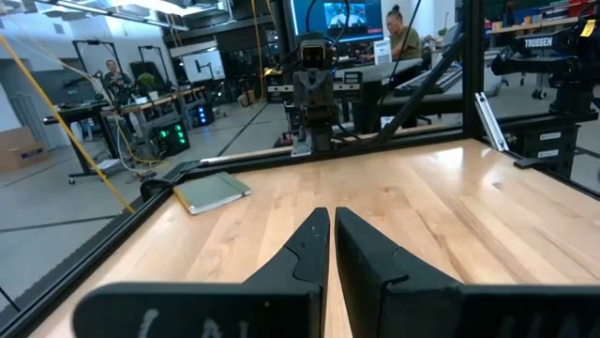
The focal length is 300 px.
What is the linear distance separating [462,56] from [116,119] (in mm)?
4411

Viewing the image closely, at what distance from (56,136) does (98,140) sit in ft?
3.932

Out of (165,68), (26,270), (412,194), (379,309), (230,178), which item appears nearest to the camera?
(379,309)

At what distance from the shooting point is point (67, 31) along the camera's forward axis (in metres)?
4.658

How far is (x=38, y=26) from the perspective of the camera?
4470 millimetres

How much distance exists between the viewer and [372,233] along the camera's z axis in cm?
8.2

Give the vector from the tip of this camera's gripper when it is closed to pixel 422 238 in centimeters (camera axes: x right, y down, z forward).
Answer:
(14.7, 6.8, 28.8)

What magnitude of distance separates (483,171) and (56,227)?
3.487 metres

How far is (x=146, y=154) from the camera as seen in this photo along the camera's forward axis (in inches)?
180.12

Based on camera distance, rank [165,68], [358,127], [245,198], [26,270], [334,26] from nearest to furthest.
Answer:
[245,198] < [358,127] < [334,26] < [26,270] < [165,68]

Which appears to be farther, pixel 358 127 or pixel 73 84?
pixel 73 84

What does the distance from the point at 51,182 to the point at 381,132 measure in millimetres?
5184

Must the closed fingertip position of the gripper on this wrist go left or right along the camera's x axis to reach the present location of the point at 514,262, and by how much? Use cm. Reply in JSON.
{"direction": "right", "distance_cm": 22.1}

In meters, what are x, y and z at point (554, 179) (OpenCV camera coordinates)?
(0.402, 0.013, 0.480)

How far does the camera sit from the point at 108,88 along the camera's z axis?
4027 millimetres

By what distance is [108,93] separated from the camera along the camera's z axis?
4.001 m

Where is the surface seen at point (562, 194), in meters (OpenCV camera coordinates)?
(0.376, 0.034, 0.436)

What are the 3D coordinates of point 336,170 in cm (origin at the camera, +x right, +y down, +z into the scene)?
(7.5, -0.3, 68.4)

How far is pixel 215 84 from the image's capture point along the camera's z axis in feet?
18.784

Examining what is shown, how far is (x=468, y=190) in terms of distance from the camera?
49.8 cm

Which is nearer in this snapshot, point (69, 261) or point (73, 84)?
point (69, 261)

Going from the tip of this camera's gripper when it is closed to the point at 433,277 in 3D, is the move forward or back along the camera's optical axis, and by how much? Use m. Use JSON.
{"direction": "back", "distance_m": 0.050}

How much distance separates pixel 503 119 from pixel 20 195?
5280mm

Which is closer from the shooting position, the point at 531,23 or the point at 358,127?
the point at 358,127

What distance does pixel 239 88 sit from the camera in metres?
5.738

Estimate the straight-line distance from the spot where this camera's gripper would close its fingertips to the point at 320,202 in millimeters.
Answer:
441

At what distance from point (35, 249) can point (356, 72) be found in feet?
10.064
